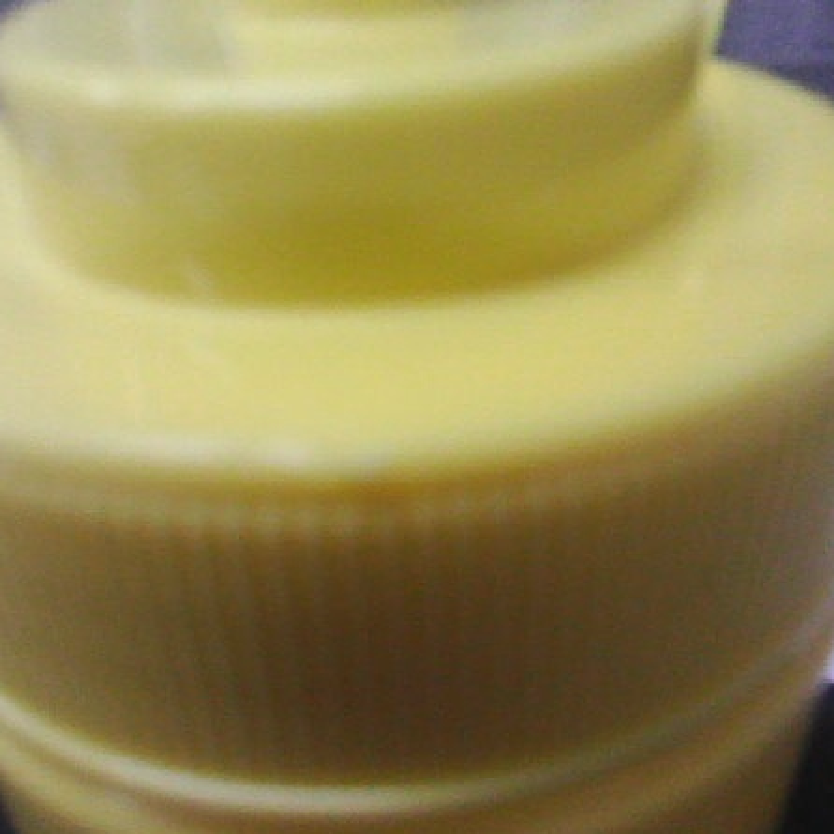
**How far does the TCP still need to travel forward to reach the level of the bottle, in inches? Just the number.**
0.5

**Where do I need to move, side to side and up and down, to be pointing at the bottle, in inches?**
left by 0.2, up by 1.3

